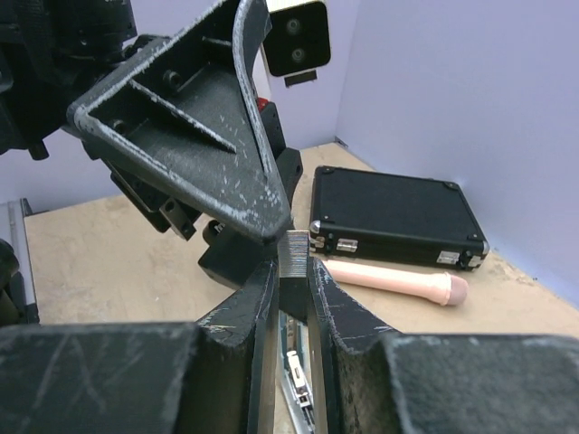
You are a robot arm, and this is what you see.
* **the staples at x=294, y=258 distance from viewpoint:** 5.2 inches
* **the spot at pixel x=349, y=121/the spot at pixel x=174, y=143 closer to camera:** the spot at pixel x=174, y=143
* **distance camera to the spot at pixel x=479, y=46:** 24.1 inches
